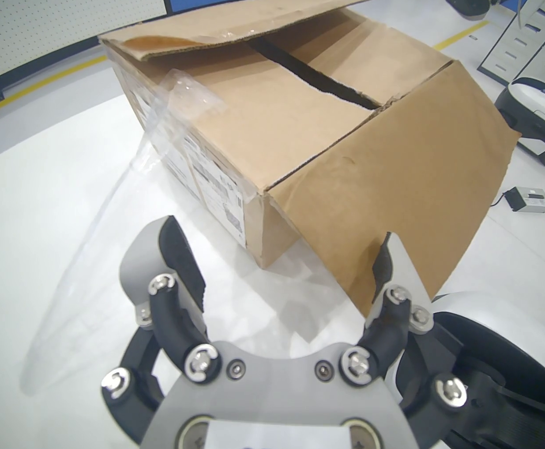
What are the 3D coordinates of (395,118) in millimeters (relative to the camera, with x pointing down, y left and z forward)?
(-85, -98, 161)

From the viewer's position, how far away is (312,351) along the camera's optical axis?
22.3 cm

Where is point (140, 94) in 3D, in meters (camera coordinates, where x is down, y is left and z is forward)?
(-0.123, 0.124, 0.194)

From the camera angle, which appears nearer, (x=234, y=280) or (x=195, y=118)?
(x=195, y=118)

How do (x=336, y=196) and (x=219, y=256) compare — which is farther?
(x=219, y=256)

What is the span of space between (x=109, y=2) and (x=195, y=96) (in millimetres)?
2282

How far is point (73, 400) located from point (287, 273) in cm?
24.9

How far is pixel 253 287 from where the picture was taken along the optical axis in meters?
0.25

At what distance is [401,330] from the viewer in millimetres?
70

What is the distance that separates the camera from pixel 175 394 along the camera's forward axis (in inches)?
2.25

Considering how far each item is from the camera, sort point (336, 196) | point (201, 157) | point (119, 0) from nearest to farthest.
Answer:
point (336, 196)
point (201, 157)
point (119, 0)

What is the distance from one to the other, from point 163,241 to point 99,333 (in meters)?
0.21

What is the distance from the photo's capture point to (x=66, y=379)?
19.9cm

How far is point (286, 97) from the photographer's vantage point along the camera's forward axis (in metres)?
0.17

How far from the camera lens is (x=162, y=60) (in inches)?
7.00

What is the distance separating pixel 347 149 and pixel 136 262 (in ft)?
0.45

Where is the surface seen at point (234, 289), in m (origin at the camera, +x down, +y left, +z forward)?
(0.076, 0.044, 0.250)

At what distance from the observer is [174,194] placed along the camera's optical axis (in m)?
0.30

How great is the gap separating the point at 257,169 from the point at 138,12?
243.4cm

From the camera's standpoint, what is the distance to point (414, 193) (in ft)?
0.51

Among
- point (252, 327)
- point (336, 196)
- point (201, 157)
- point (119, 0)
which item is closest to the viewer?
point (336, 196)

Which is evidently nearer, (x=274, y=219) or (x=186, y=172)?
(x=274, y=219)
